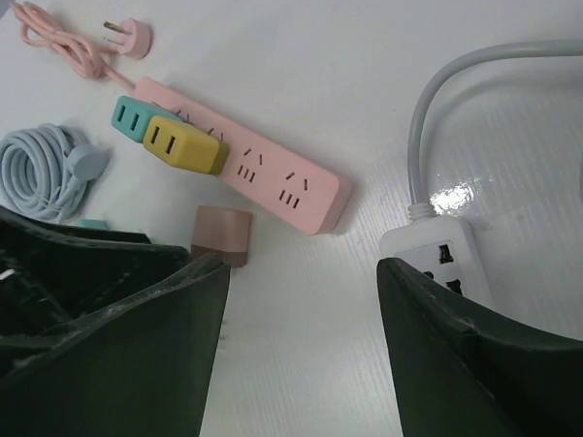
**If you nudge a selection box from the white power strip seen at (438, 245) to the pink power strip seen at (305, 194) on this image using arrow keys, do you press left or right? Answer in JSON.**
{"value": "left"}

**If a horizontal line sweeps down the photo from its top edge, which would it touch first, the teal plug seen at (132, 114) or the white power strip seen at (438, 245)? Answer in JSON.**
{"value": "the teal plug"}

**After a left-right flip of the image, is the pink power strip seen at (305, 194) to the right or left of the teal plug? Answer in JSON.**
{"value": "left"}

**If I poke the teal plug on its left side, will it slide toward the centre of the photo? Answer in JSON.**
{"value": "yes"}

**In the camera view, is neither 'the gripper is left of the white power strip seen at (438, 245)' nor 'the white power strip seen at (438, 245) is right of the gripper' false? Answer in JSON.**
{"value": "yes"}

